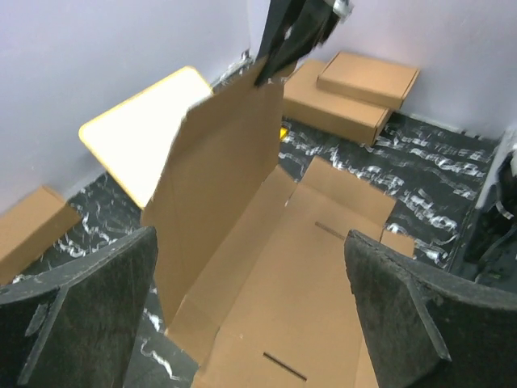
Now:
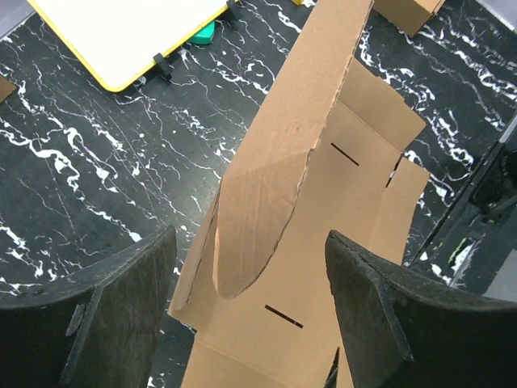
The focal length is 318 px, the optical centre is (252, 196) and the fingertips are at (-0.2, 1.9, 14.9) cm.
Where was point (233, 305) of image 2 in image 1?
[230, 350]
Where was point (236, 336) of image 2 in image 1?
[233, 381]
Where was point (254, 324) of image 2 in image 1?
[254, 372]
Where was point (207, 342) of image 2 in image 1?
[205, 382]
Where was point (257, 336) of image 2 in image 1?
[255, 384]
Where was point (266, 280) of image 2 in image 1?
[263, 328]
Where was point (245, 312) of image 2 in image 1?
[244, 359]
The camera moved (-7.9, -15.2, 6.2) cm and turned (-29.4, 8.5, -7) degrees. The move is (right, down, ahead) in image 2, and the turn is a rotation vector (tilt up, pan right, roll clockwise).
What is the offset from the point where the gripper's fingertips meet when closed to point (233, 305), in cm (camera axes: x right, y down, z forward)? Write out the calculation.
In image 1: (230, 350)
Lens distortion: small
With the camera's turn undone = (230, 350) rotated by (29.4, -8.5, 7) degrees = (178, 171)
Parallax in y = 171 - 305 = -134 px
Pixels from centre = 171 - 196 = -25 px
Depth = (focal length · move down - pixels from centre · move ahead) / parallax = (318 · (-15.2) - (-25) · 6.2) / (-134) = (-4833.6 - (-155)) / (-134) = -4678.6 / (-134) = 34.9 cm
Right of the camera ≈ -2.2 cm
Down from the camera ≈ 12.1 cm
From the fingertips = (right, down, depth) - fingertips = (-2.2, 12.1, 34.9) - (-0.2, 1.9, 14.9) = (-2.0, 10.2, 20.0) cm
If I closed now, would that point be between the fingertips? no
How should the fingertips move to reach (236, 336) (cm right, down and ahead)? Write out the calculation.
In image 1: (233, 381)
Lens distortion: small
With the camera's turn undone = (233, 381) rotated by (29.4, -8.5, 7) degrees = (179, 196)
Parallax in y = 196 - 336 = -140 px
Pixels from centre = 196 - 196 = 0 px
Depth = (focal length · move down - pixels from centre · move ahead) / parallax = (318 · (-15.2) - 0 · 6.2) / (-140) = (-4833.6 - 0) / (-140) = -4833.6 / (-140) = 34.5 cm
Right of the camera ≈ -1.8 cm
Down from the camera ≈ 15.4 cm
From the fingertips = (right, down, depth) - fingertips = (-1.8, 15.4, 34.5) - (-0.2, 1.9, 14.9) = (-1.6, 13.5, 19.6) cm
If I closed now, would that point be between the fingertips? no
